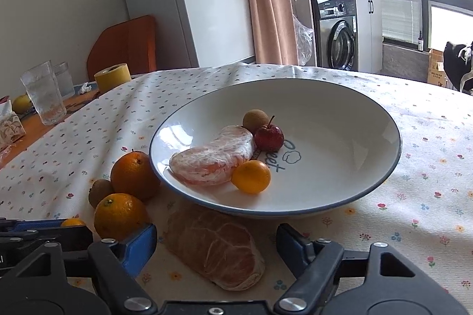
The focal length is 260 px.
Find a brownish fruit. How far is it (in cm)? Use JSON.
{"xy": [132, 176], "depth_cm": 19.8}
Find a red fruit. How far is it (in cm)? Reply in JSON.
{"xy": [270, 139], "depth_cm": 22.3}
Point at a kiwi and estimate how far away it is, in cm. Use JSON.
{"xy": [102, 187], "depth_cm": 20.7}
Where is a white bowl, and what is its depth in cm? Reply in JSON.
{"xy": [340, 149], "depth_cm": 21.1}
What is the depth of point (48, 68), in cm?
42.2
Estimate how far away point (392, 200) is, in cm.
16.2
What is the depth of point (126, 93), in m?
0.476
